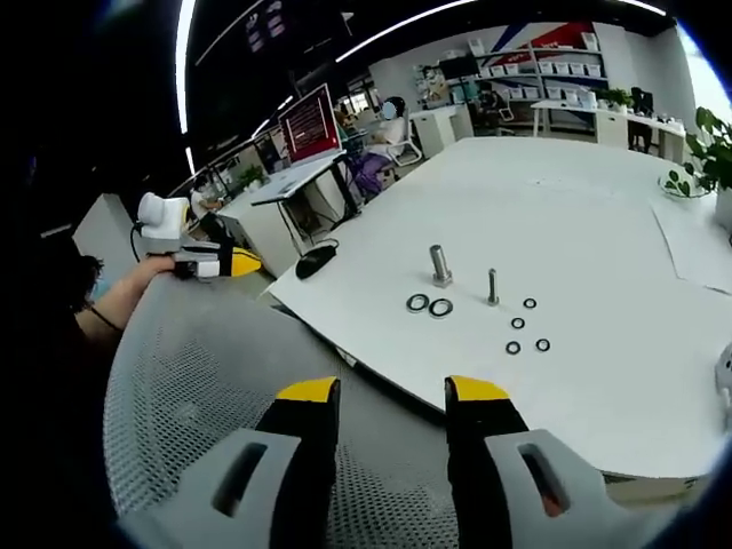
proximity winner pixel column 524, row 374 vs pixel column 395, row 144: pixel column 524, row 374
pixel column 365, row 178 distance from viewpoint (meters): 2.25
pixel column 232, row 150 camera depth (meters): 4.43
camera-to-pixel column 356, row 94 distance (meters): 5.01
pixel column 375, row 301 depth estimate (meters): 0.41
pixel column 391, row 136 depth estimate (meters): 2.20
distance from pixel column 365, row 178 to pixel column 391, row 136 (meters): 0.54
